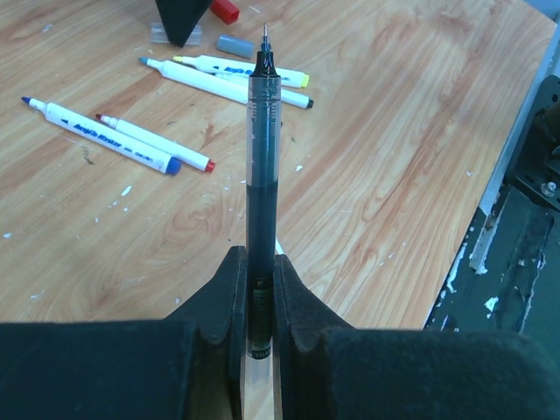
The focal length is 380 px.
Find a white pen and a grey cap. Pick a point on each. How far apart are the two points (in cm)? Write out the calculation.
White pen: pixel (66, 118), depth ≈ 24.4 cm
Grey cap: pixel (233, 45), depth ≈ 31.7 cm
Gap in the image plane ≈ 13.0 cm
Depth gap = 31.7 - 24.4 = 7.3 cm
Total distance = √(gap in the image plane² + depth gap²) = √(13.0² + 7.3²) = 14.9 cm
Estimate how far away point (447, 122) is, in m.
0.359
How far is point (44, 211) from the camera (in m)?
0.223
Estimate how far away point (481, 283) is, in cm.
28.6
